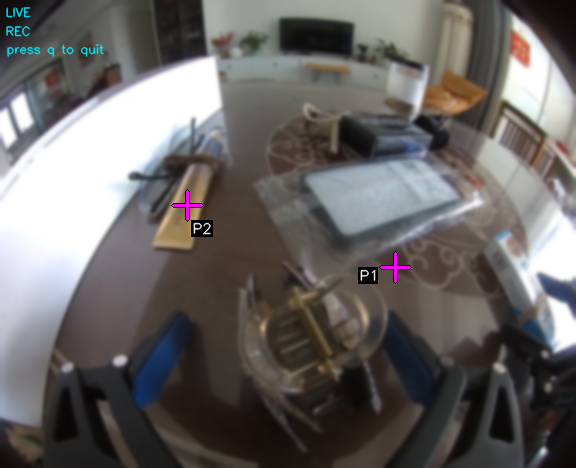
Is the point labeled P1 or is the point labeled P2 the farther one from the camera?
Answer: The point labeled P2
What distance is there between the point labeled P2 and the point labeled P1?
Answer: 0.155 m
